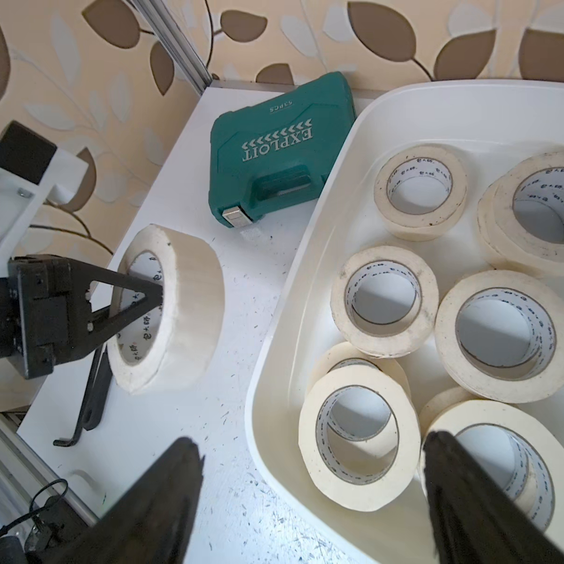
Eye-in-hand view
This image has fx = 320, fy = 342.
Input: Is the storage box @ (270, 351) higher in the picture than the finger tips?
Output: yes
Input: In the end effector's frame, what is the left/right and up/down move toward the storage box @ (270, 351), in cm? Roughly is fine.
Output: 4 cm left and 14 cm down
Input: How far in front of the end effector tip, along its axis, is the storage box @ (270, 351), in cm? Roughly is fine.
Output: 21 cm
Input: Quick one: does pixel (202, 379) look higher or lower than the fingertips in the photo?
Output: higher
